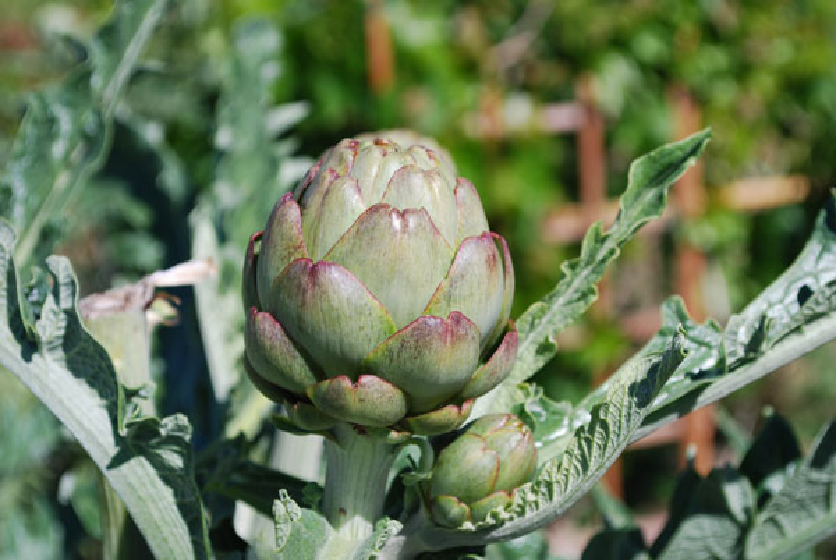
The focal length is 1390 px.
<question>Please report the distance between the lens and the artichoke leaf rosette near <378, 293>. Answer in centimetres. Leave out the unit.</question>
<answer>47.2</answer>
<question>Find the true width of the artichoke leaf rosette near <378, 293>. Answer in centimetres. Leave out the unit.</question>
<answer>9.8</answer>
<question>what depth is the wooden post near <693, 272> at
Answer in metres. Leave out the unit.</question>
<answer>1.965</answer>
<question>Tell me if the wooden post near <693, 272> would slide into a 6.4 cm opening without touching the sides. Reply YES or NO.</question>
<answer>YES</answer>
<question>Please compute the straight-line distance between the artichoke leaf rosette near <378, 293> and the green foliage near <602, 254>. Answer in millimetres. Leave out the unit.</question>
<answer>117</answer>
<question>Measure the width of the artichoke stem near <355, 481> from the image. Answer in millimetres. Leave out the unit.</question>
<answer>23</answer>
